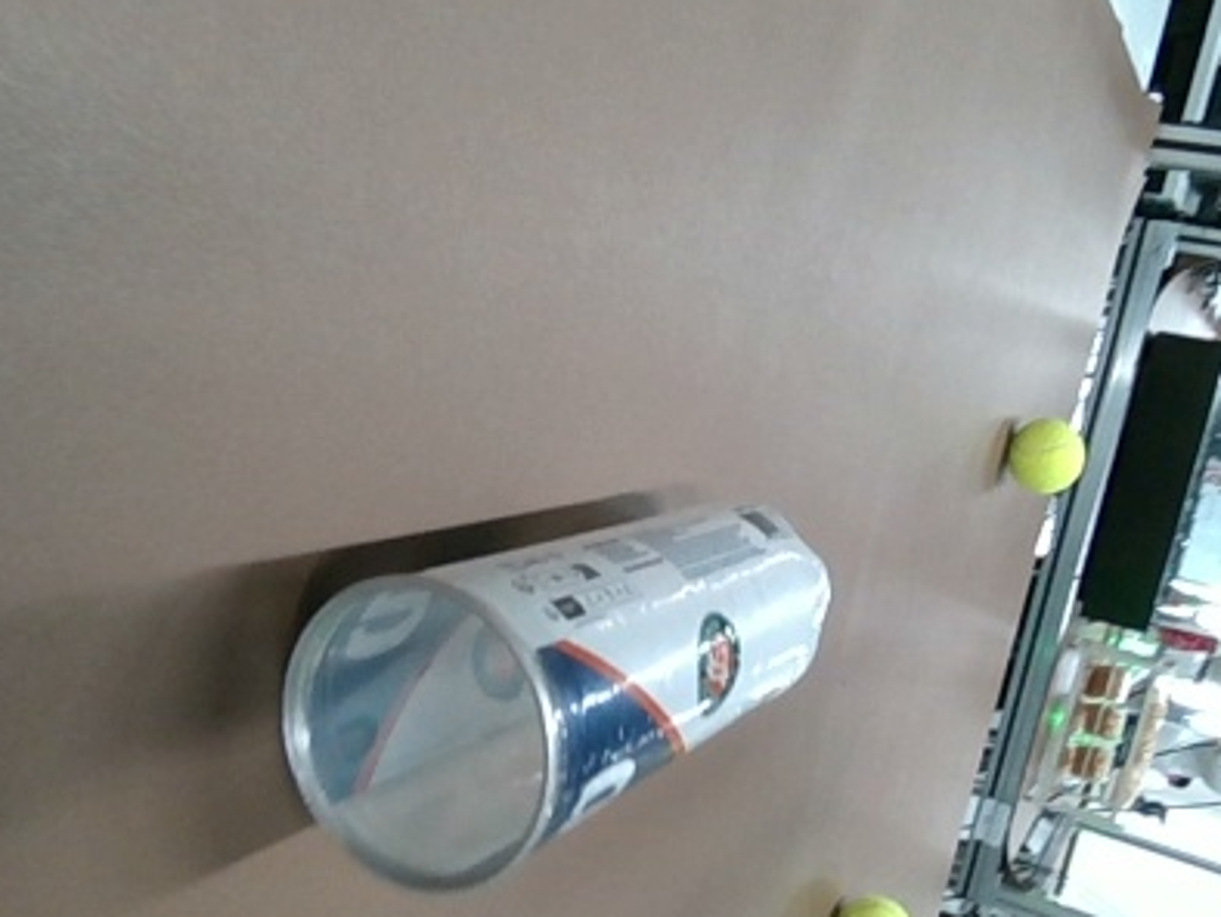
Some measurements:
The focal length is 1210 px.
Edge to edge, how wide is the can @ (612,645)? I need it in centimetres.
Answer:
6.9 centimetres
